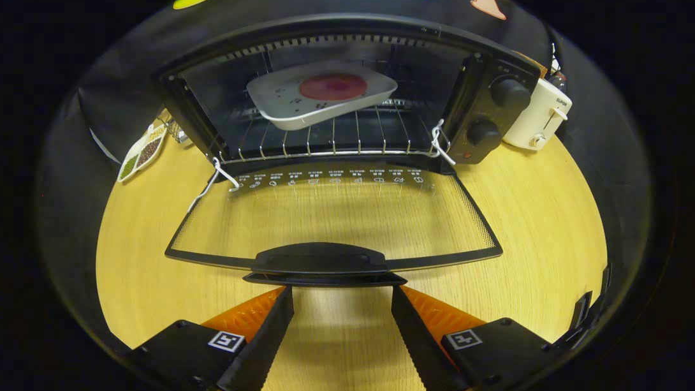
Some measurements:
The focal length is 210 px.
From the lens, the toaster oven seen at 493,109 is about 0.14 m away.
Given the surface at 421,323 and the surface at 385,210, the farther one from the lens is the surface at 385,210.
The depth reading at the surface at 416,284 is 0.16 m.
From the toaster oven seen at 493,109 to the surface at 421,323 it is 0.21 m.
